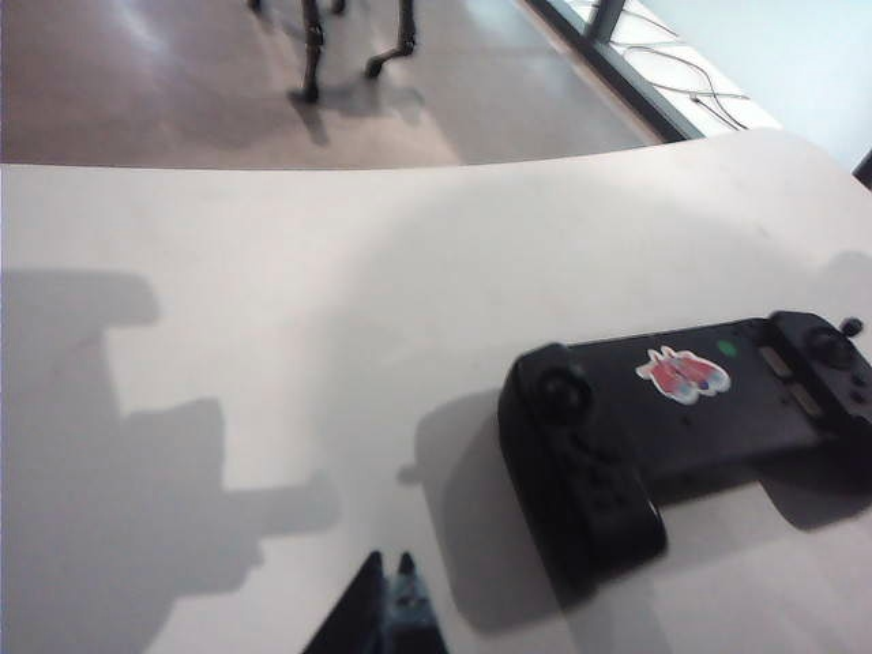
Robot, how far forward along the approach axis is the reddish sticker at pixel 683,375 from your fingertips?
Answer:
approximately 0.208 m
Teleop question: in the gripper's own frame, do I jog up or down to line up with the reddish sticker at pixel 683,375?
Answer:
down
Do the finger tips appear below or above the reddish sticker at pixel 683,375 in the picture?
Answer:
below
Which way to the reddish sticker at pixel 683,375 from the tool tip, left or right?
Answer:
right
